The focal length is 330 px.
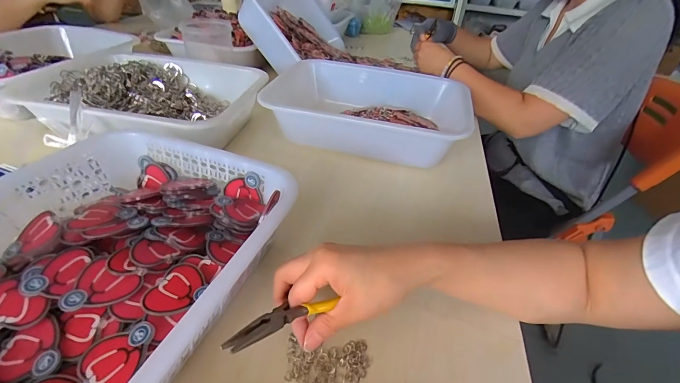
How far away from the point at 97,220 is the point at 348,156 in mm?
336

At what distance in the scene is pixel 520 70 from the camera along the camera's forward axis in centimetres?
80.6

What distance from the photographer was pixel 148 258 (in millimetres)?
299

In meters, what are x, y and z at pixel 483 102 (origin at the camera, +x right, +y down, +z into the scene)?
(0.273, -0.169, 0.624)

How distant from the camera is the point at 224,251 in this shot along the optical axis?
0.312 meters

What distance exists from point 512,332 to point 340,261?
0.193 meters

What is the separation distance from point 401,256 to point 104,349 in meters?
0.238

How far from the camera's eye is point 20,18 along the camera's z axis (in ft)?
2.717

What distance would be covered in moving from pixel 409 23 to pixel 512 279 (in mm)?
1286

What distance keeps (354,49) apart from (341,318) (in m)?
0.973

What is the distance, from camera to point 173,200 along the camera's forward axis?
34.8cm

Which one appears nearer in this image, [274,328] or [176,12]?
[274,328]

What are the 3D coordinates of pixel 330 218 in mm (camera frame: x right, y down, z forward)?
(-16, 44, 534)

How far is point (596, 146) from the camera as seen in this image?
713 mm

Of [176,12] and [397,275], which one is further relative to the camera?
[176,12]

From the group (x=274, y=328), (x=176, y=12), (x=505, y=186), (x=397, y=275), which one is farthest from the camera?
(x=176, y=12)

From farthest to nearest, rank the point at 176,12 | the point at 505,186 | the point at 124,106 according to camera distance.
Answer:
the point at 176,12
the point at 505,186
the point at 124,106

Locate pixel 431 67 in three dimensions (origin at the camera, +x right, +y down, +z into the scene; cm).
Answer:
(21.4, -29.1, 77.0)

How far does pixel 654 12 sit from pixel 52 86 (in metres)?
0.955

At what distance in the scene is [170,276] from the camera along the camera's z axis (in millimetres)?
297

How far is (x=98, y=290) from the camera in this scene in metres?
0.274

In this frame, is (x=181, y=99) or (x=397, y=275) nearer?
(x=397, y=275)

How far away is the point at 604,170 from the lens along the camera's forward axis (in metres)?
0.736
